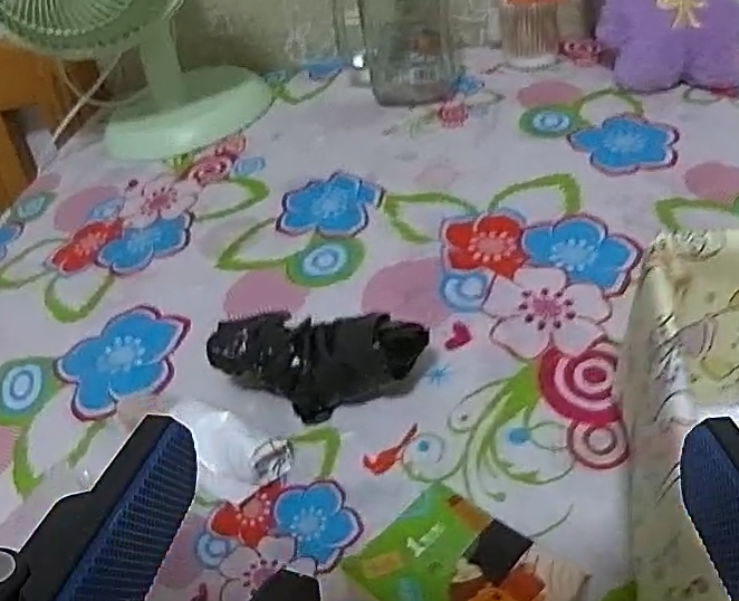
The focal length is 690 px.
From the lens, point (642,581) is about 7.9 inches away.
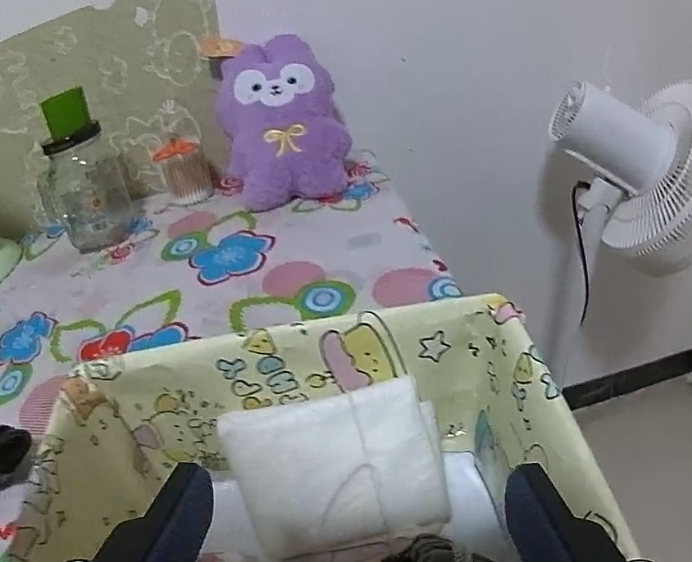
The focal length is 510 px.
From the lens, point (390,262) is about 16.7 inches away.
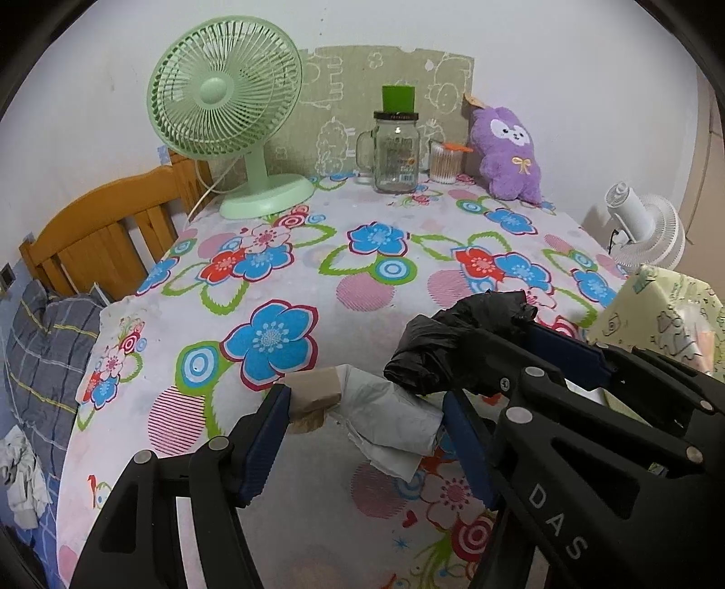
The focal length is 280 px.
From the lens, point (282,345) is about 8.4 inches away.
